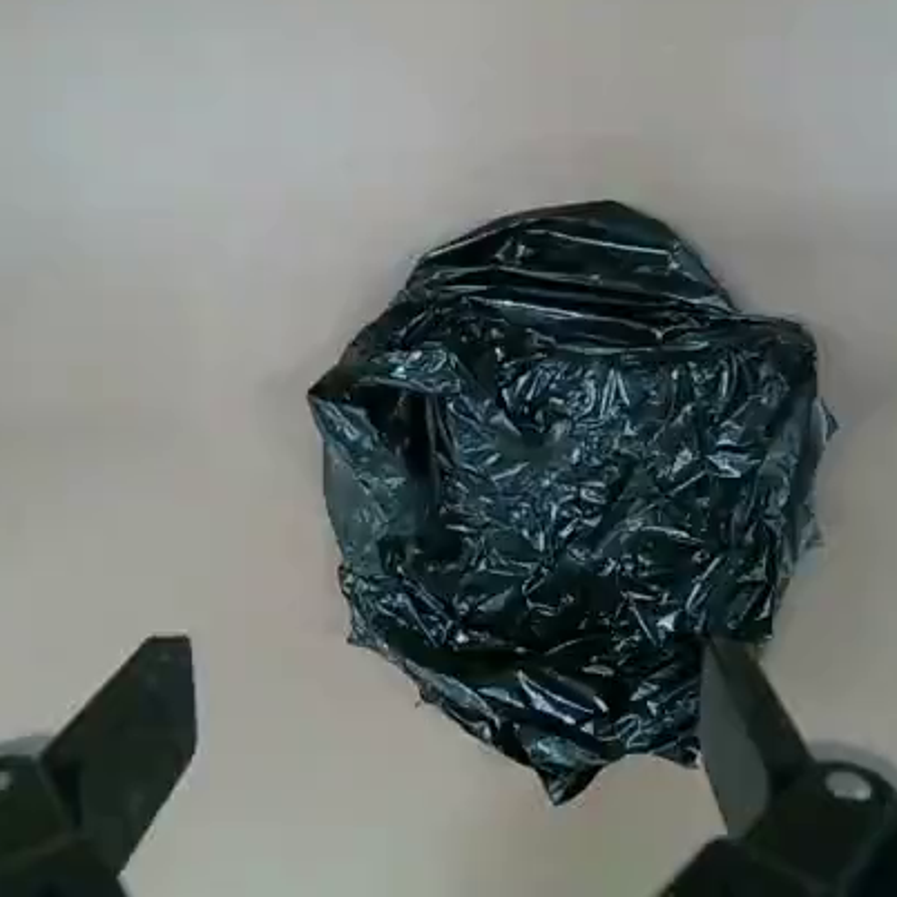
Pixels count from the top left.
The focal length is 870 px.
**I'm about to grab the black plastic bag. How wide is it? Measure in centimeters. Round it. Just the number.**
33

